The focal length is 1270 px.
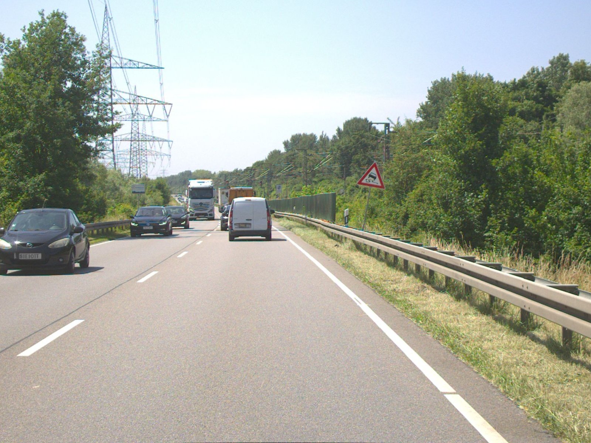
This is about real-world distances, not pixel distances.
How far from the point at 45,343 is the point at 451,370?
458 cm

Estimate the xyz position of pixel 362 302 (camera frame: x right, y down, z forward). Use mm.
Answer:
(976, 1171, 18362)

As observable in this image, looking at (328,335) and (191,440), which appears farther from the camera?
(328,335)

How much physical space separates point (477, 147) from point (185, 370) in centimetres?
2821

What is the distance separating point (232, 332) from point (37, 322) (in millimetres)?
2760

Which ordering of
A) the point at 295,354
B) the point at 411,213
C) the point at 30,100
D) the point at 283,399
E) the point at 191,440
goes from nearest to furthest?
the point at 191,440, the point at 283,399, the point at 295,354, the point at 411,213, the point at 30,100

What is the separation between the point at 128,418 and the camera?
343 inches

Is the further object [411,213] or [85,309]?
[411,213]

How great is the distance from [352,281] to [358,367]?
1185 centimetres

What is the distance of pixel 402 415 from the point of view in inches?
353

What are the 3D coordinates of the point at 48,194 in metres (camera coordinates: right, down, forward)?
(-11.08, -1.21, 56.50)

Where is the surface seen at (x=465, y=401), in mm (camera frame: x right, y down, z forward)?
(1277, 1341, 9531)

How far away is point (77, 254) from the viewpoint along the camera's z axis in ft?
92.9

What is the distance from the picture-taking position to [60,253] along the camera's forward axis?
2795cm

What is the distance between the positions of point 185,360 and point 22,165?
47.1 meters

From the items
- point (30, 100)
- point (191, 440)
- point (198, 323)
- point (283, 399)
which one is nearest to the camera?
point (191, 440)

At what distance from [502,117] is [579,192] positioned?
3835 mm

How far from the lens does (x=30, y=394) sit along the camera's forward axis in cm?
979

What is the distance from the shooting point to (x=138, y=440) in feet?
26.1

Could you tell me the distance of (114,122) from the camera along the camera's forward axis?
61990 mm

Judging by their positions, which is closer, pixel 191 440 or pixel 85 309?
pixel 191 440

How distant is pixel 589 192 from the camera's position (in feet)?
119

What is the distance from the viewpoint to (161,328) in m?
15.0
